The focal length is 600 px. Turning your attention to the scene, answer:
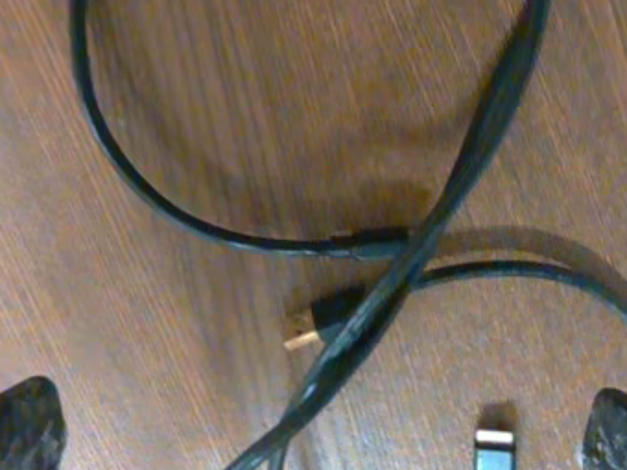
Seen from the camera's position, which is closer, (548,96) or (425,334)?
(548,96)

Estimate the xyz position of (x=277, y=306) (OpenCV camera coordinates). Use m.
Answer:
(-0.013, 0.026, 0.225)

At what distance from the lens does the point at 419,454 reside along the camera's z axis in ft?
0.768

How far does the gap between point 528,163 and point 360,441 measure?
4.83 inches

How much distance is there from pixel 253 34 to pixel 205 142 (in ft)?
0.136

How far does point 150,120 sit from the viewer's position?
21.3 cm

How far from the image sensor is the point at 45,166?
0.720 ft

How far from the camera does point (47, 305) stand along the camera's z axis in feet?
0.759

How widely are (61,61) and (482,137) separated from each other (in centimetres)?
14.9

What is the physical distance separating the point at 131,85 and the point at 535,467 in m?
0.208

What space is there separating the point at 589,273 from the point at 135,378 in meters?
0.175

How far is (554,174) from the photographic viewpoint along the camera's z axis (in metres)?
0.208

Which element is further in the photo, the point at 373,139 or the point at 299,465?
the point at 299,465

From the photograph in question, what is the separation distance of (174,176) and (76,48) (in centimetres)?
5.5

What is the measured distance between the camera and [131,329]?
23.1cm

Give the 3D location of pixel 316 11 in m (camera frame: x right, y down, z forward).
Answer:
(0.001, -0.076, 0.201)

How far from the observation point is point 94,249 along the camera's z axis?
0.225 m

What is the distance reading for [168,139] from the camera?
0.701 feet

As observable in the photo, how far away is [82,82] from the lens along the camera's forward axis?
20.8 cm

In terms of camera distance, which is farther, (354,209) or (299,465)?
(299,465)

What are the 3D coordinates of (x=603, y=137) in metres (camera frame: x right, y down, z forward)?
(0.102, -0.034, 0.204)
